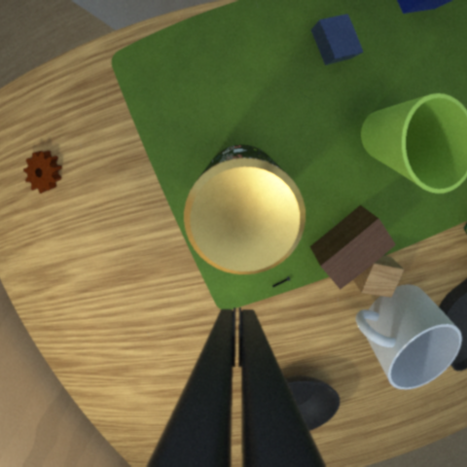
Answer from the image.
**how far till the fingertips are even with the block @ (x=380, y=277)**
around 14.2 cm

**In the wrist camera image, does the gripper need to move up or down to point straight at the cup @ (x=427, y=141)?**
up

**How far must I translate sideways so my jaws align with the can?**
right: 0.4 cm

